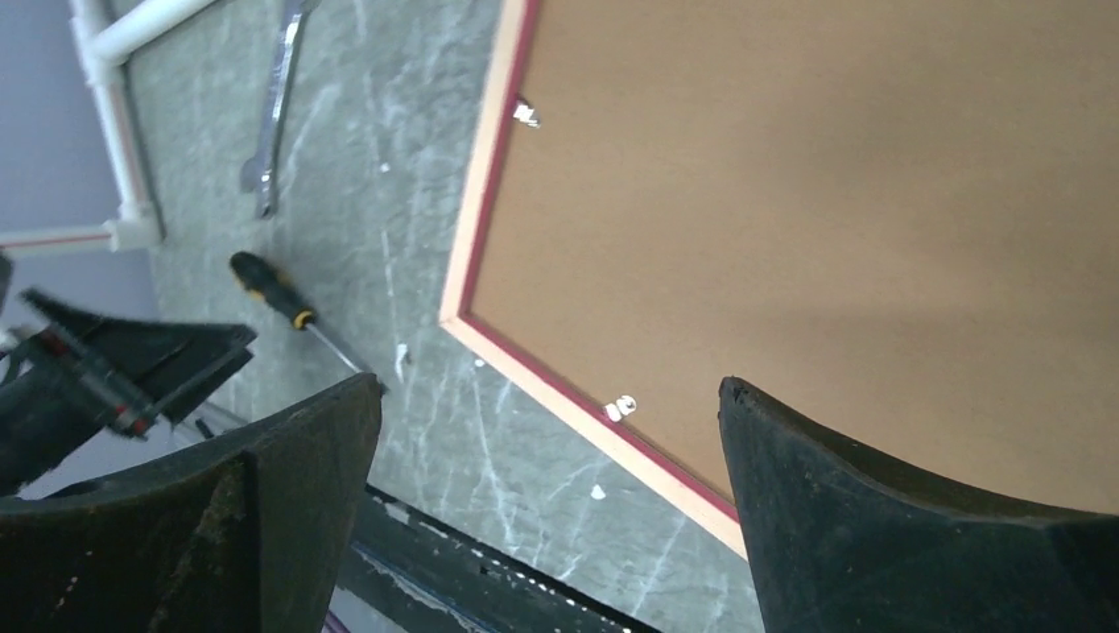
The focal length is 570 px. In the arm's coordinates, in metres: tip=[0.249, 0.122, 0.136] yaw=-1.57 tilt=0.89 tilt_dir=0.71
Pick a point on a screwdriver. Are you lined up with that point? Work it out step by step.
Screwdriver: at (261, 277)
Where the gripper would land if lowered vertically: (733, 307)
Gap right in the image ≈ -0.400 m
Gap up in the image ≈ -0.030 m (as if seen from straight overhead; perspective puts the point's pixel above the landing spot)
Image right, in the arm's axes = (cos(yaw), sin(yaw)) = (cos(-1.57), sin(-1.57)) = (0.001, -1.000)
Image up, in the arm's axes = (-sin(yaw), cos(yaw)) = (1.000, 0.001)
Move = gap right * image right + gap up * image up = -0.400 * (0.001, -1.000) + (-0.030) * (1.000, 0.001) = (-0.030, 0.400) m
Target = tip + move = (0.249, 0.122) + (-0.030, 0.400) = (0.219, 0.522) m
Length of the move = sqrt((-0.030)^2 + 0.400^2) = 0.401 m
Lined up (within 0.02 m)? 0.401 >= 0.02, so no
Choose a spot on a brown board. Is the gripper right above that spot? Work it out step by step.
Brown board: at (799, 205)
Where the gripper would land if lowered vertically: (733, 307)
Gap right in the image ≈ 0.022 m
Gap up in the image ≈ 0.042 m
Image right, in the arm's axes = (cos(yaw), sin(yaw)) = (cos(-1.57), sin(-1.57)) = (0.001, -1.000)
Image up, in the arm's axes = (-sin(yaw), cos(yaw)) = (1.000, 0.001)
Move = gap right * image right + gap up * image up = 0.022 * (0.001, -1.000) + 0.042 * (1.000, 0.001) = (0.042, -0.022) m
Target = tip + move = (0.249, 0.122) + (0.042, -0.022) = (0.291, 0.100) m
Length of the move = sqrt(0.042^2 + (-0.022)^2) = 0.047 m
Lined up (within 0.02 m)? 0.047 >= 0.02, so no
